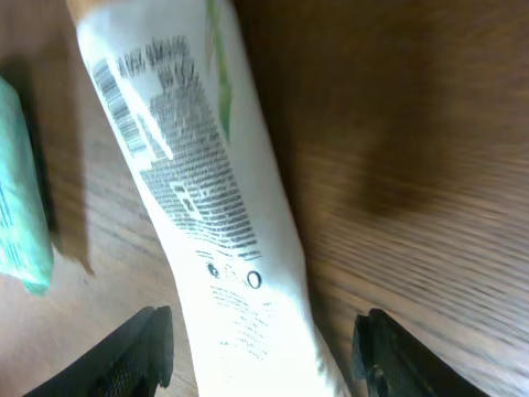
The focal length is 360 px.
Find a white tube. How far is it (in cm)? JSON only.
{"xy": [217, 221], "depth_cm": 10.4}
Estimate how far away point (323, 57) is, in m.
0.114
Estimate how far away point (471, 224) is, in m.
0.105
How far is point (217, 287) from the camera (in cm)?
11.4
